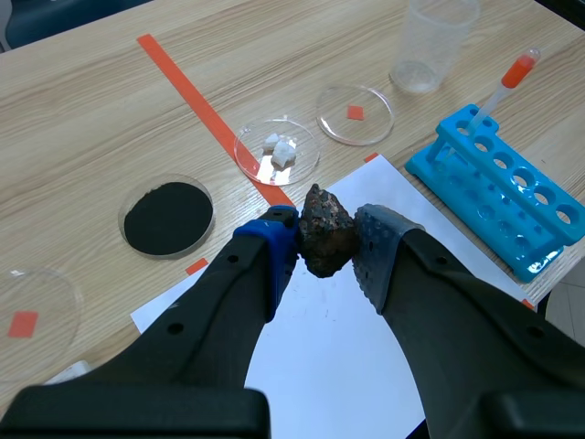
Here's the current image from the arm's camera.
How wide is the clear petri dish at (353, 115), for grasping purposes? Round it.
About 9cm.
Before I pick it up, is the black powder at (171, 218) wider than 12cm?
nope
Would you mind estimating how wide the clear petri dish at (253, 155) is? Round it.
About 9cm.
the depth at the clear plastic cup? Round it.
37cm, roughly.
